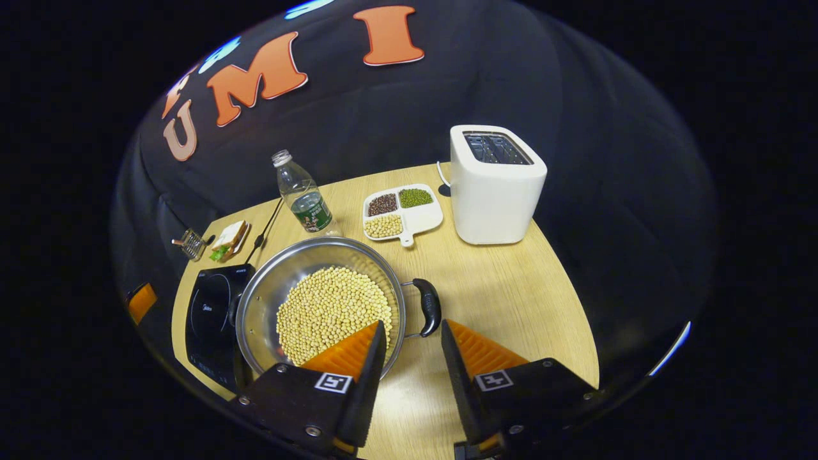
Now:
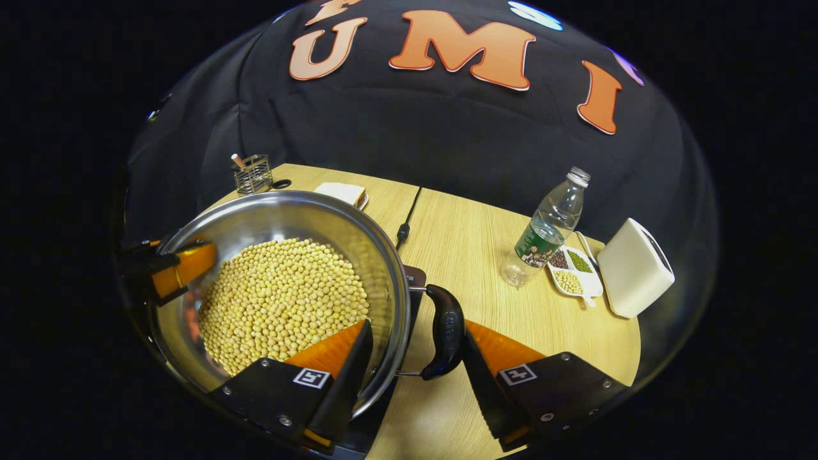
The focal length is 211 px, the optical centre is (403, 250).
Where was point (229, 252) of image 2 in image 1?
[283, 295]
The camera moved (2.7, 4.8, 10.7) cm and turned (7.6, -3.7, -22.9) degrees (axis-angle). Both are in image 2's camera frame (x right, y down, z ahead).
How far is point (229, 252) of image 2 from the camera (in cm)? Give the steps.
In image 1: (283, 295)
Lens distortion: too large to triangulate
Depth ≈ 21.4 cm
